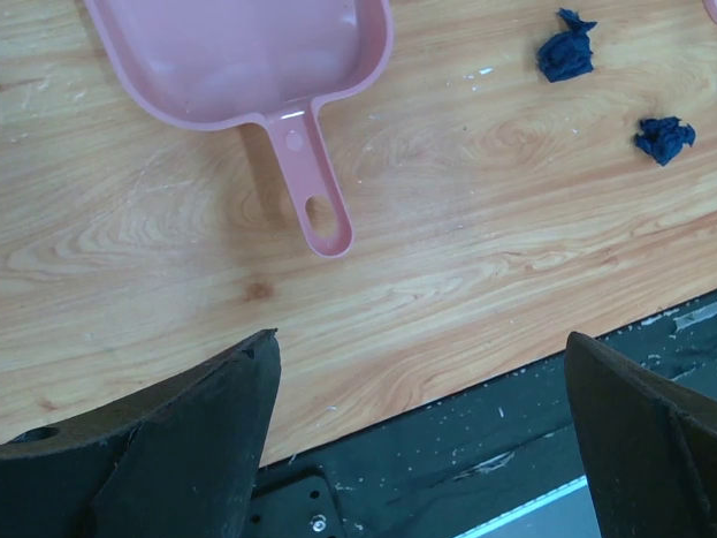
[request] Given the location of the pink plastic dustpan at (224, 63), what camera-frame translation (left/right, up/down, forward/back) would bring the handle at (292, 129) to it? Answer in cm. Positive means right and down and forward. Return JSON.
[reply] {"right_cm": -3.9, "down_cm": -3.9, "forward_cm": 0.8}
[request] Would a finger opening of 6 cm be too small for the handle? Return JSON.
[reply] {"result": false}
